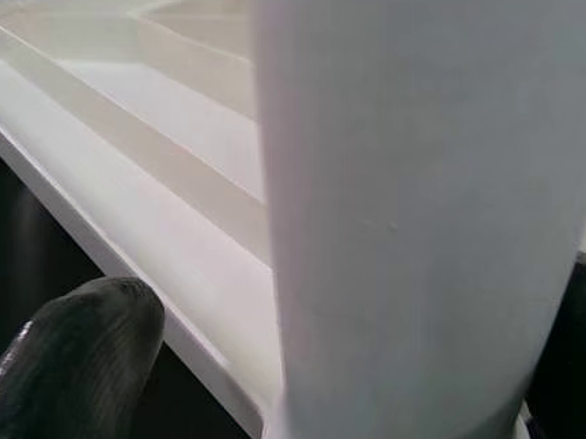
How far is it from the surface at (144, 325) over to the surface at (60, 422)? Reply in plain English.
I'd say 2.5 cm.
The surface at (371, 422) vs the surface at (215, 224): is the first one farther from the camera?
Nope
Do you think the surface at (133, 305) or the surface at (60, 422) is closer to the camera? Reply in plain English.
The surface at (60, 422).
What distance is the surface at (93, 381) from the camera at? Reply in plain English.
That's 6.7 cm.
Taking 4 cm as the threshold, is the surface at (329, 420) beyond it from the camera?
Yep
